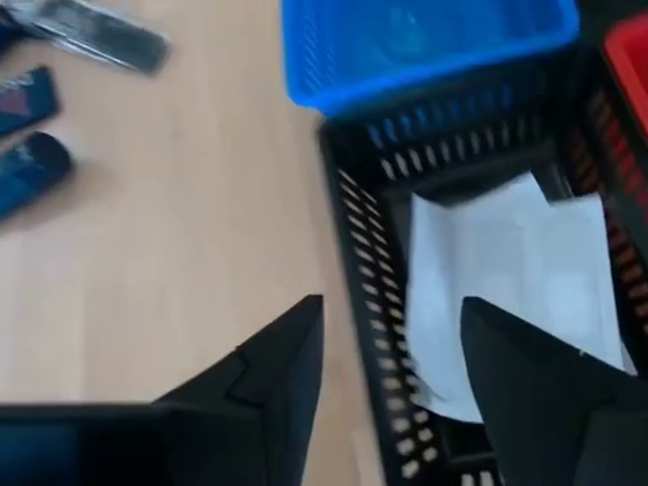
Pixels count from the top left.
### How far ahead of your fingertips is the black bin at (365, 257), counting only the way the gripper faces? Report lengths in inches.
Roughly 2.6 in.

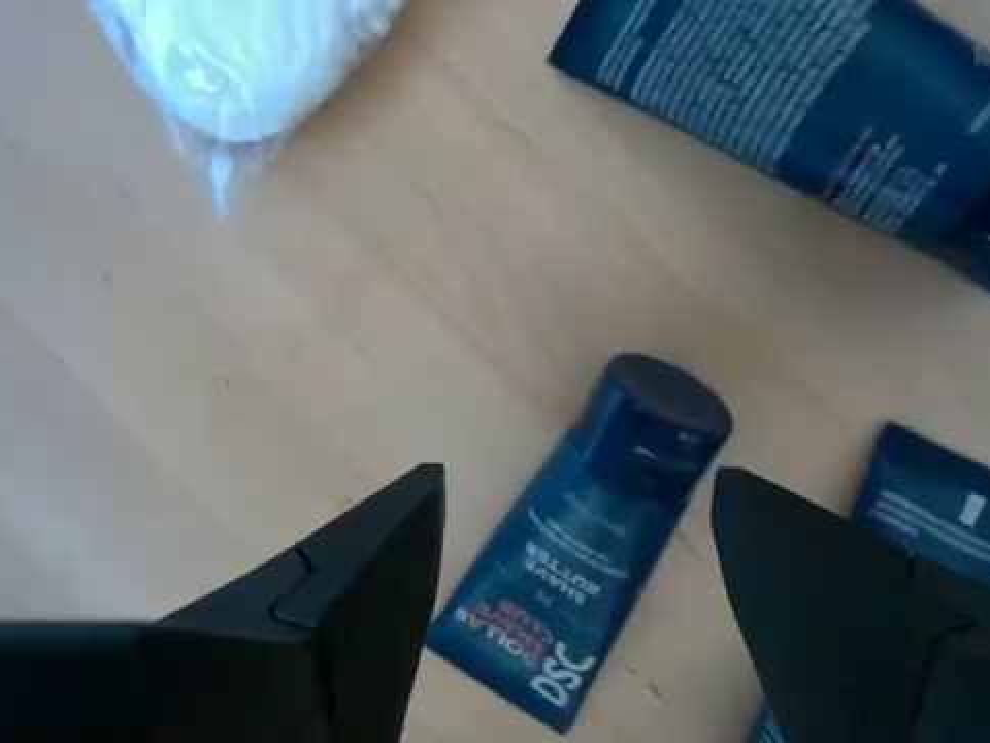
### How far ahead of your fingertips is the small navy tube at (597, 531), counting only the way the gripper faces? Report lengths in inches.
Roughly 1.0 in.

